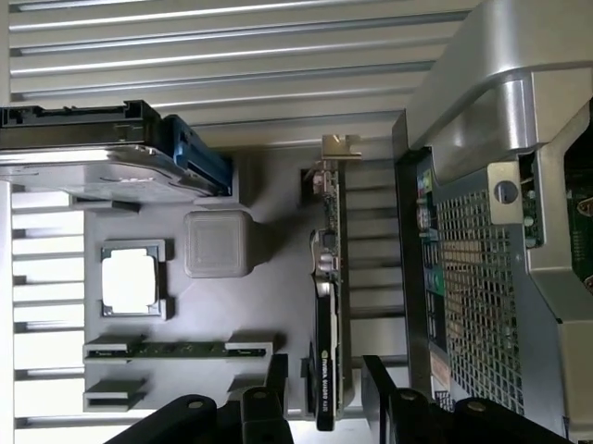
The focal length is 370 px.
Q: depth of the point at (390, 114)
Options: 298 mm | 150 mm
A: 298 mm
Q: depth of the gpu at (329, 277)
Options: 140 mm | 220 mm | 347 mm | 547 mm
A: 220 mm
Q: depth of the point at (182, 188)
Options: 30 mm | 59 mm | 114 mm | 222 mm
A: 222 mm
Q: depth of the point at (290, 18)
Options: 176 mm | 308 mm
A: 308 mm
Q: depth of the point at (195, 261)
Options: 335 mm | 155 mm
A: 155 mm
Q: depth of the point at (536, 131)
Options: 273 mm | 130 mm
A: 130 mm
